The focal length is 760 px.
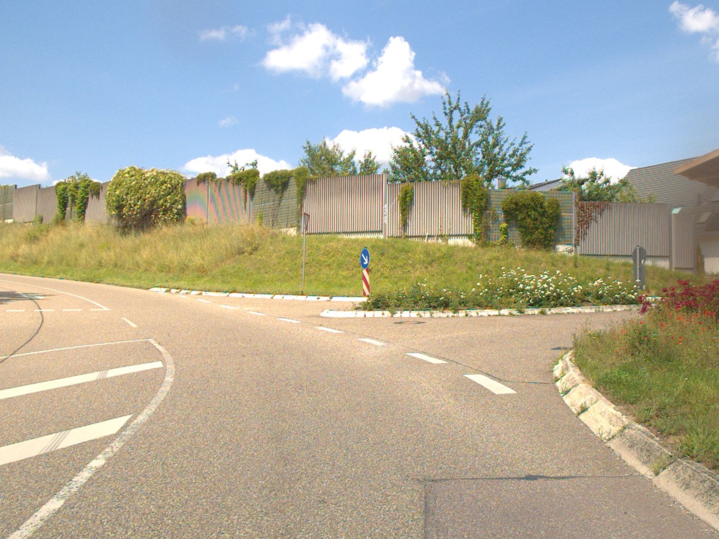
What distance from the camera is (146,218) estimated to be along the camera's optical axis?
52468 millimetres

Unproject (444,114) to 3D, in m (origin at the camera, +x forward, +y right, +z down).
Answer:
(44.84, 5.00, -8.72)

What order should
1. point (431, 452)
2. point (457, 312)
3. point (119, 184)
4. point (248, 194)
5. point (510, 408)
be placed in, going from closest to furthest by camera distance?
point (431, 452)
point (510, 408)
point (457, 312)
point (248, 194)
point (119, 184)

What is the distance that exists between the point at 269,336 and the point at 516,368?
7250 mm

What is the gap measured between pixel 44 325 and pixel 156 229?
33055 mm

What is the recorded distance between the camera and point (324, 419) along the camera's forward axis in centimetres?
754

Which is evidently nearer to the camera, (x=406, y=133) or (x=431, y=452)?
(x=431, y=452)

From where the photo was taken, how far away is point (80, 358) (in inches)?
505

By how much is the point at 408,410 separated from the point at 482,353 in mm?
5243

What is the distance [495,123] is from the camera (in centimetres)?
4557

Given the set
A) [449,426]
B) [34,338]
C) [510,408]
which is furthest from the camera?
[34,338]

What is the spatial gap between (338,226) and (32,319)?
22.2m

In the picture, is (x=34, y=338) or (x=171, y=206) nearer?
(x=34, y=338)

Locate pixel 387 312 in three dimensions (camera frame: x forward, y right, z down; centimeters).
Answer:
(2157, 79, 115)

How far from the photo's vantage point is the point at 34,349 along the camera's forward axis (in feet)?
46.1

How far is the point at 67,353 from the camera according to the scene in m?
13.6

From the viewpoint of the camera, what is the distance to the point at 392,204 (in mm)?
40151

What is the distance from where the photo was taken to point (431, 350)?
537 inches

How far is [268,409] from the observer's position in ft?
26.3

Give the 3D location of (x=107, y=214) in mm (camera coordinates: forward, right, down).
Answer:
(61518, -20090, -4236)

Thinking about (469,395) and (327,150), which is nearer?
(469,395)

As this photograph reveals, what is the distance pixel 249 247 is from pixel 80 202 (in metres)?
29.8

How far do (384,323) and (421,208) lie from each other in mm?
20692
